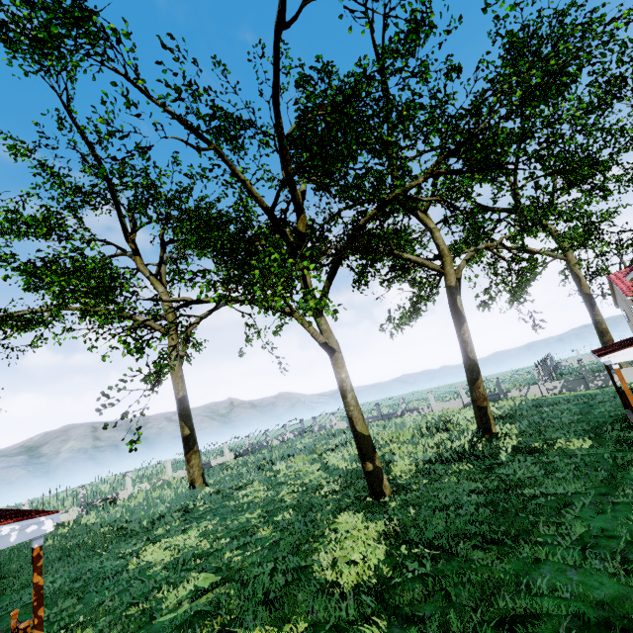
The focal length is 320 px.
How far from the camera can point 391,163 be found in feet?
49.0

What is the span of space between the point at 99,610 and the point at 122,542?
270 inches

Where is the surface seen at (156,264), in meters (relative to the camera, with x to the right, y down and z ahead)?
(-14.23, -4.63, 28.20)

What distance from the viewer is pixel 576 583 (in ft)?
18.1

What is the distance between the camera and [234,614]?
22.9 ft

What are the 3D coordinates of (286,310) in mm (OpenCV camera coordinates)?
(-1359, -290, 14258)

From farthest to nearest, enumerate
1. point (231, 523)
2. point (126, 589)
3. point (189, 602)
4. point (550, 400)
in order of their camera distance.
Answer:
point (550, 400) → point (231, 523) → point (126, 589) → point (189, 602)

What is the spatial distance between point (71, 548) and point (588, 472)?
21.6m

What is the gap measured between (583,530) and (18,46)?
20399mm

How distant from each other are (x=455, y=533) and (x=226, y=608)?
5821mm

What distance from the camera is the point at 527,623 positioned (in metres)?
4.95

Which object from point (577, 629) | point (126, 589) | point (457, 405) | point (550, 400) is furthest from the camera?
point (457, 405)

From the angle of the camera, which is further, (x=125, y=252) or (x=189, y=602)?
(x=125, y=252)

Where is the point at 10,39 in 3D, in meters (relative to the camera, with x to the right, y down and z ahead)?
(-9.73, -8.82, 10.06)

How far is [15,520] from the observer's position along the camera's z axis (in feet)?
19.2

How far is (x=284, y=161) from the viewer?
44.7ft

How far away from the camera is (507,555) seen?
22.1 ft

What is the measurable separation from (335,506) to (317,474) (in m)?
6.95

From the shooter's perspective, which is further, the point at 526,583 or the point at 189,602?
the point at 189,602

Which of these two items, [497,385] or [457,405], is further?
[457,405]

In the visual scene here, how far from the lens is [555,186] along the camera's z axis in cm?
3284

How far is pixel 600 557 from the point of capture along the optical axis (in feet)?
19.7

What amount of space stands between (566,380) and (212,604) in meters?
29.6
